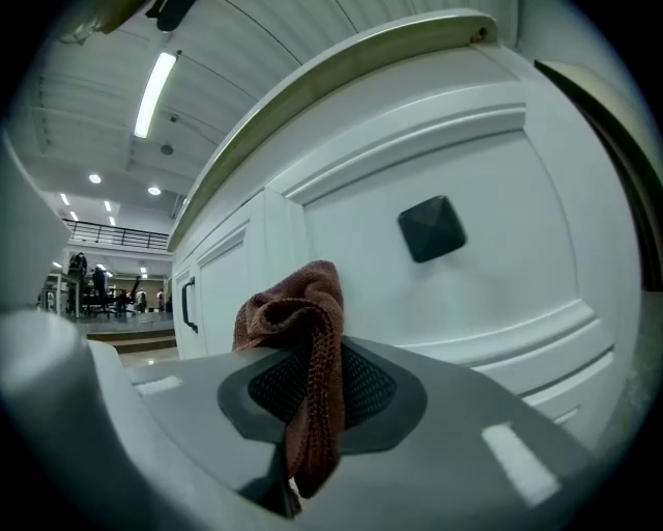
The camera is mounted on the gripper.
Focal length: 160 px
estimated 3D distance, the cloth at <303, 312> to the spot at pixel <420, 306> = 7.5 centimetres
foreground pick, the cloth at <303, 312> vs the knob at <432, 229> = the knob
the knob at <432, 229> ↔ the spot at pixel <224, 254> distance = 26.8 centimetres
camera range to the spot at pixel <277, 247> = 14.9 centimetres
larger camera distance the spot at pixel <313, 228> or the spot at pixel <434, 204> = the spot at pixel <313, 228>
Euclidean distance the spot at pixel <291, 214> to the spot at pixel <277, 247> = 3.5 centimetres
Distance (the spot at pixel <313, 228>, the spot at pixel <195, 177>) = 386.2 centimetres
